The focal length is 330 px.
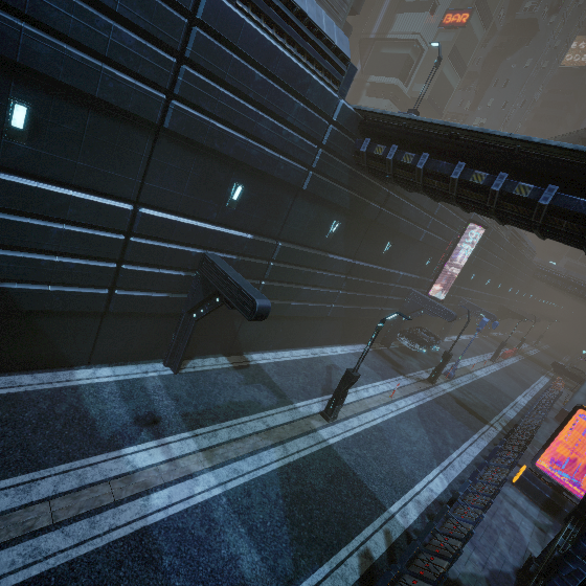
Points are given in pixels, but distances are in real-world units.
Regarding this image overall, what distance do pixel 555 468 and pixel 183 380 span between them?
20295mm

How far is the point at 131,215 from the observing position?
31.8ft

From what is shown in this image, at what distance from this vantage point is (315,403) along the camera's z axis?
50.7 feet

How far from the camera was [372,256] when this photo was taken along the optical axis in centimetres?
1990

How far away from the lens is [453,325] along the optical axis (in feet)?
126

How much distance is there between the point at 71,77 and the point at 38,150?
1.87m

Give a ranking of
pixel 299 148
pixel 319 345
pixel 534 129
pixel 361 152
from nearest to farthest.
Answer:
pixel 299 148, pixel 361 152, pixel 319 345, pixel 534 129

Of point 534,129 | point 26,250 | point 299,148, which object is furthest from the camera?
point 534,129

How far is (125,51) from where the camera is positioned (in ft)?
25.2

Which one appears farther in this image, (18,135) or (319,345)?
(319,345)

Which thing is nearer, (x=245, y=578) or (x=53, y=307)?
(x=245, y=578)

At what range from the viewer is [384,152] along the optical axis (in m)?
13.0

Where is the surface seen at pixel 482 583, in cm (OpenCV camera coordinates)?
(575, 879, 1067)

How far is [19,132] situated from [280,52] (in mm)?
7491

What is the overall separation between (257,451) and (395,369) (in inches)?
556

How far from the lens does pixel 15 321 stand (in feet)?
30.7

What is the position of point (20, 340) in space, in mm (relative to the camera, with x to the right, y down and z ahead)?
(-8019, 1387, 9702)

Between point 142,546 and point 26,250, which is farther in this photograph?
point 26,250

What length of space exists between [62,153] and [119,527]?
8.99 m

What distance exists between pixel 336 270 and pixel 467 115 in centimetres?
5359

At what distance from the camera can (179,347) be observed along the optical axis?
13.0m

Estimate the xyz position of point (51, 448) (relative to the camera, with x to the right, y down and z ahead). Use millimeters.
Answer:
(-6174, 3960, 8568)

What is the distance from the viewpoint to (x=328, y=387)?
17.2m
